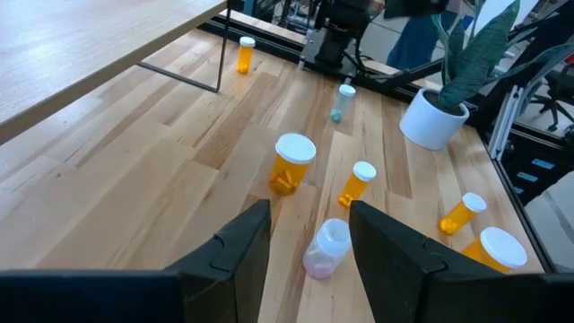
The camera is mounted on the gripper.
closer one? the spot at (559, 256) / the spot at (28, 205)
The spot at (28, 205)
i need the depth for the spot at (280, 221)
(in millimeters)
332mm
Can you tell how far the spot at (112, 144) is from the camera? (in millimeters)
348mm
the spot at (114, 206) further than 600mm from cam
No
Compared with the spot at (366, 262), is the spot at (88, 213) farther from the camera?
Yes
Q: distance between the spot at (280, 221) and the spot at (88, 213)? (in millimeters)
193mm
